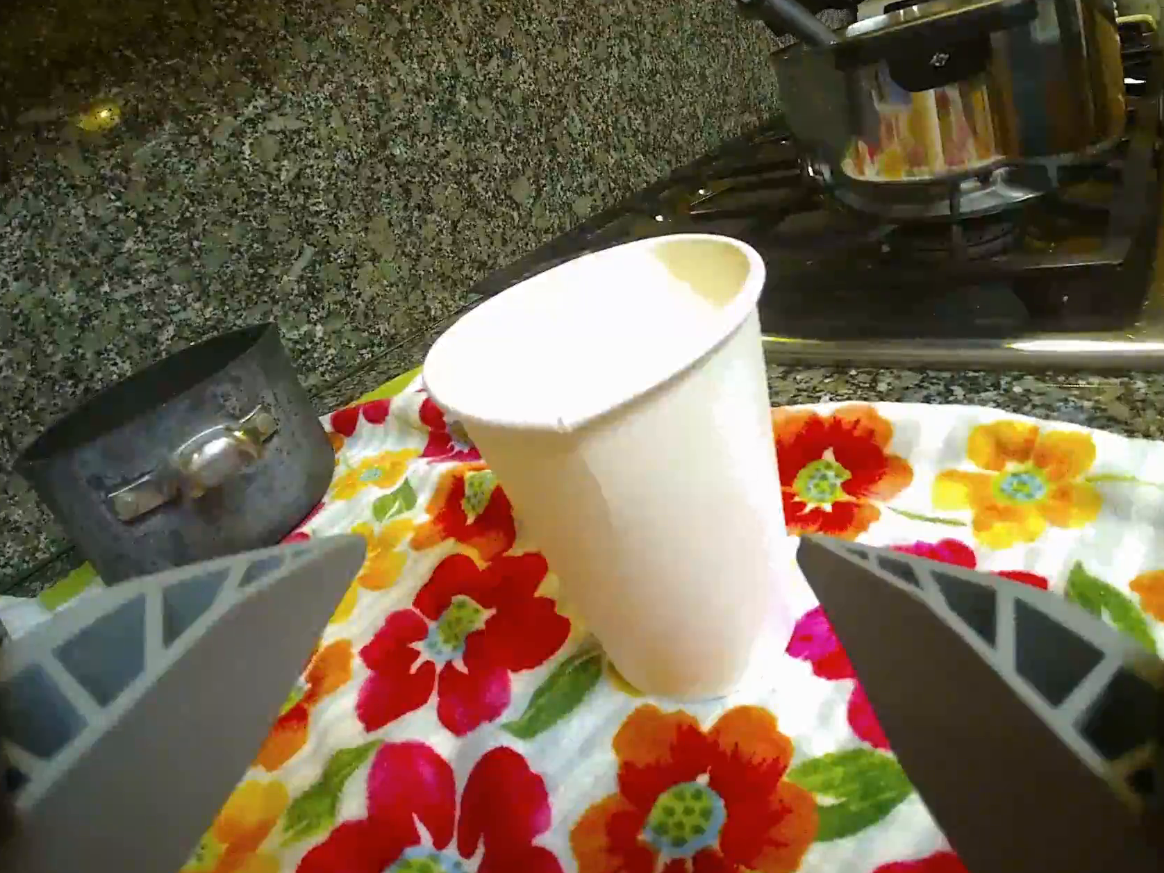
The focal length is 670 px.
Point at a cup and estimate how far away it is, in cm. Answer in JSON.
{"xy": [625, 485], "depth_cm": 13.3}
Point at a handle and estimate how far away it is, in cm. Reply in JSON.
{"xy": [230, 447], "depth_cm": 30.8}
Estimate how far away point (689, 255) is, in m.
0.18
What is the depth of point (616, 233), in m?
0.65
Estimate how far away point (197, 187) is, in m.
0.49
